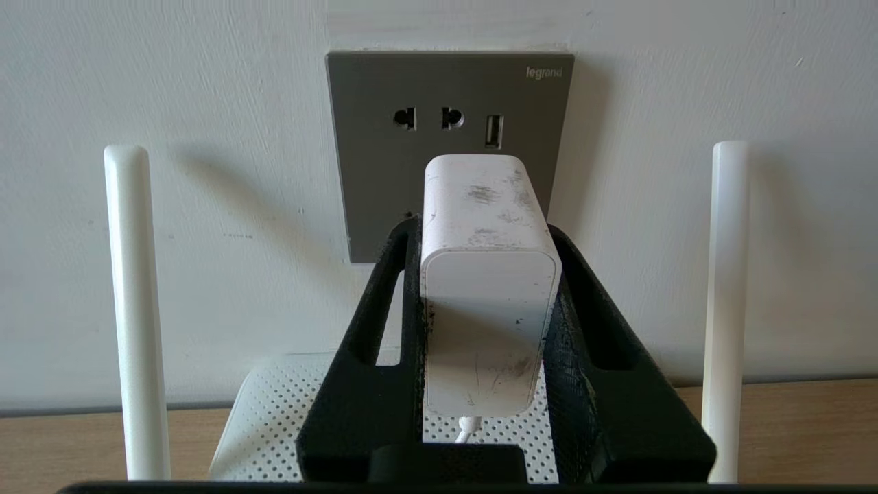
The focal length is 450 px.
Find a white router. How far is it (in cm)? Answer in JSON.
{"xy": [275, 412], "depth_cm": 21.6}
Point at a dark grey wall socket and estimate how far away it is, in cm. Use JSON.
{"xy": [450, 138], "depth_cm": 17.1}
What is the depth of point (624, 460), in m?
0.063
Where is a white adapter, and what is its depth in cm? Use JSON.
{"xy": [489, 289], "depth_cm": 9.5}
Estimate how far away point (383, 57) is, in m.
0.155
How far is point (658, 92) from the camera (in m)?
0.175
